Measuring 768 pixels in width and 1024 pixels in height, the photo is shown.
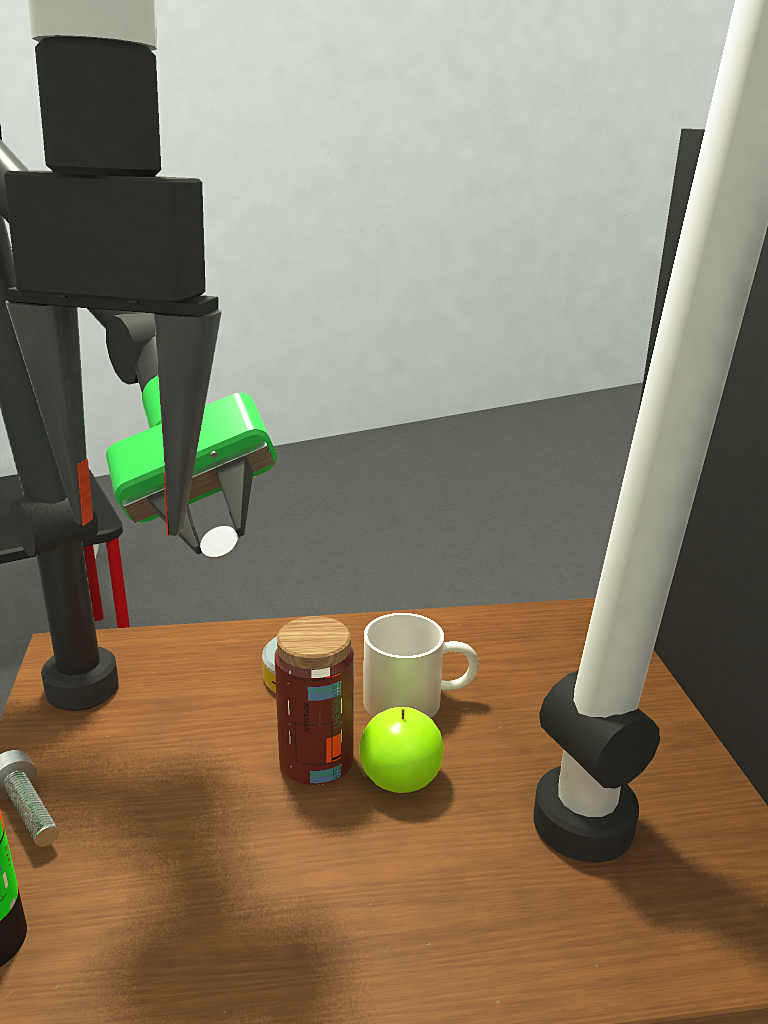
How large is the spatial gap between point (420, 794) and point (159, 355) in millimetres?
517

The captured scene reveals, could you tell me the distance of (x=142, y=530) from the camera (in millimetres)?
2929

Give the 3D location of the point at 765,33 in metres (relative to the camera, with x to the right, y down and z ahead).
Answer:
(0.213, -0.268, 0.489)

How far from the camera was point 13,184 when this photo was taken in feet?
1.209

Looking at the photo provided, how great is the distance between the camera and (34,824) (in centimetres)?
70.1

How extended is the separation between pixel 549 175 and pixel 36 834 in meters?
3.654

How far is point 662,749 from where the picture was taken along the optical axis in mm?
833

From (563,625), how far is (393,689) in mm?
276

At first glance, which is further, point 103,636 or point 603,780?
point 103,636

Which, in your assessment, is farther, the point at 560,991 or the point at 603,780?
the point at 603,780

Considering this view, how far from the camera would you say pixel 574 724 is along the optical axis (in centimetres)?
67.7

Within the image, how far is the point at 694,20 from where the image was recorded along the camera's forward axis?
3.814 meters

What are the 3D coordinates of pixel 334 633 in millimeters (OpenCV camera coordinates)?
(-42, 104, 749)

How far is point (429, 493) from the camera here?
10.624 ft

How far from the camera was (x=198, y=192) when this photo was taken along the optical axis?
1.260 feet

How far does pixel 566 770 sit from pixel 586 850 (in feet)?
0.210

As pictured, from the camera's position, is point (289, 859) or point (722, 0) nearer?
point (289, 859)
